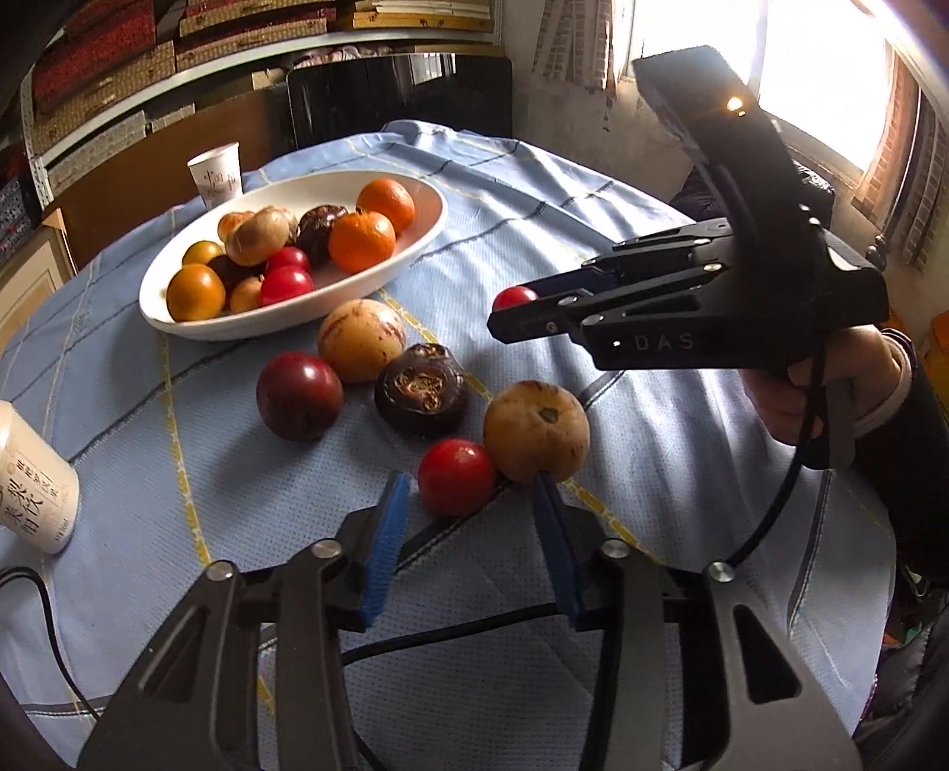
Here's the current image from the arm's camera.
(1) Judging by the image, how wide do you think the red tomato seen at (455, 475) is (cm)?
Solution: It measures about 3.0 cm.
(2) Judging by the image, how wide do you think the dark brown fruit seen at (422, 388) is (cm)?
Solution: It measures about 4.1 cm.
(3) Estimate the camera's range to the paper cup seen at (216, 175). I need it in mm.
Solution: Around 305 mm.
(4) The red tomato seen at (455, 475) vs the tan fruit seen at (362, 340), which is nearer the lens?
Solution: The red tomato is closer to the camera.
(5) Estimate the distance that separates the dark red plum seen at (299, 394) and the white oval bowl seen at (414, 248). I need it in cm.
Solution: Approximately 11.2 cm.
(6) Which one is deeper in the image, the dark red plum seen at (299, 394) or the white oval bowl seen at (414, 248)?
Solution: The white oval bowl is further.
